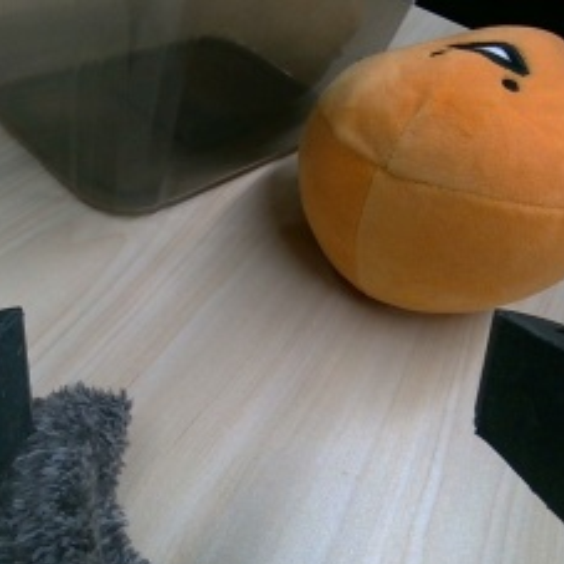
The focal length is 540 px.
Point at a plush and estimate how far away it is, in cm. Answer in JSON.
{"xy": [478, 155], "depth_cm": 16.6}
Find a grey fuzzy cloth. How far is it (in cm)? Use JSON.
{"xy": [45, 547], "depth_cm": 11.2}
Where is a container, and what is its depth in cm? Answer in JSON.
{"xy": [152, 93], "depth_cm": 18.9}
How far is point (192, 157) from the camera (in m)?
0.231
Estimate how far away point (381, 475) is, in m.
0.186
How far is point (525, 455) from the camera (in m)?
0.087
